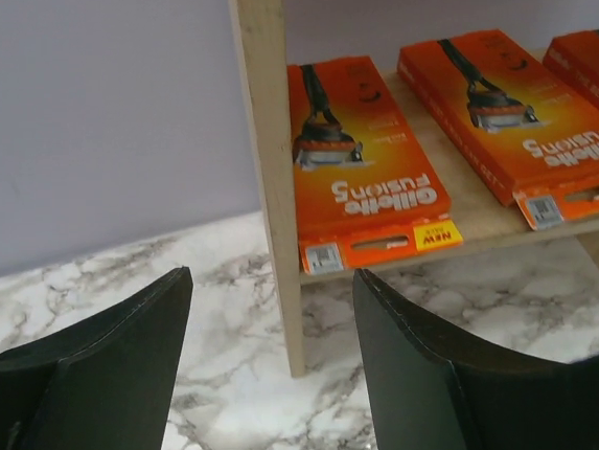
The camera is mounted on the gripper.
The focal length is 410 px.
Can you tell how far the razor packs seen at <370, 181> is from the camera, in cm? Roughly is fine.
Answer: Approx. 27 cm.
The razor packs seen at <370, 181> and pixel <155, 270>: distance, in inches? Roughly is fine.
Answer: Approx. 14 in.
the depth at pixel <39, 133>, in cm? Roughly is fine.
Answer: Approx. 39 cm.
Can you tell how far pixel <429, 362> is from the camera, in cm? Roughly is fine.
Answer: Approx. 7 cm.
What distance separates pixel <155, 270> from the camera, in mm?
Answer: Approx. 512 mm.
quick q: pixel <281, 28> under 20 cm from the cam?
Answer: Yes.
